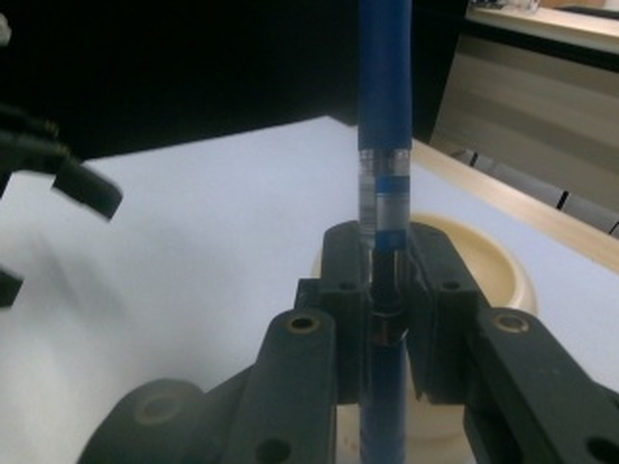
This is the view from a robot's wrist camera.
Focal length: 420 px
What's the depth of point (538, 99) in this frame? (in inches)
The depth is 52.6 in.
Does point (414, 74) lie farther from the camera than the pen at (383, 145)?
yes
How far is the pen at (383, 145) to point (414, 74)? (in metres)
Roughly 1.221 m in a straight line.
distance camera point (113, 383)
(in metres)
Estimated at 0.241 m.
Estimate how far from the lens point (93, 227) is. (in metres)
It's roughly 0.363 m from the lens.
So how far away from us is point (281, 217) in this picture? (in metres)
About 0.387 m.
